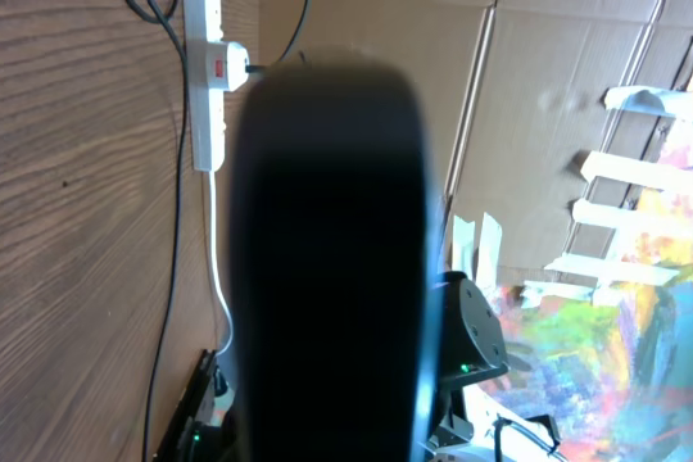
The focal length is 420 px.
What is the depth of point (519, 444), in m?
0.385
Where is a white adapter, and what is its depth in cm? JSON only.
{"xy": [217, 58], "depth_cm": 44.1}
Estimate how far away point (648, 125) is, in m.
0.895
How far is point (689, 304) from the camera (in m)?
1.103
